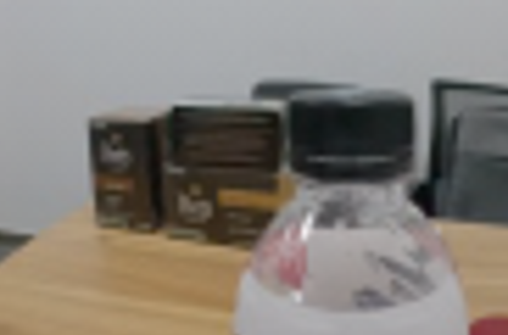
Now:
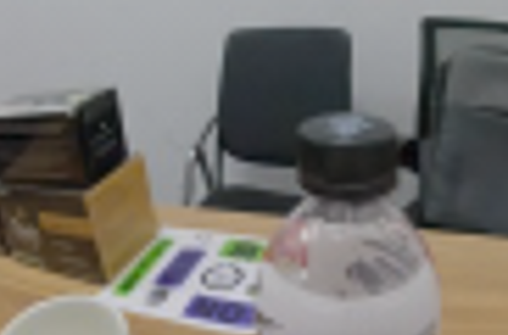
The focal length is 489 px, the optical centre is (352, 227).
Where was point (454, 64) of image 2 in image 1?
[464, 119]
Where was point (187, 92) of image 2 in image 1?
hidden
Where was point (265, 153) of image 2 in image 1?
hidden
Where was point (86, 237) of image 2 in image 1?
[267, 209]
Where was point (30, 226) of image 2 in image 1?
[203, 201]
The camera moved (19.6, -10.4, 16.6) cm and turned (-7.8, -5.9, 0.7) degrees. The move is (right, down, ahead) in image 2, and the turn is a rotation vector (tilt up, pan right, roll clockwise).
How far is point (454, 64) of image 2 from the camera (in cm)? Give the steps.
Same point in image 1: (464, 119)
Lens distortion: too large to triangulate
Estimated depth ≈ 101.0 cm
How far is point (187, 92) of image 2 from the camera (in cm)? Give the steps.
Same point in image 1: hidden, so can't triangulate
Estimated depth ≈ 164.2 cm
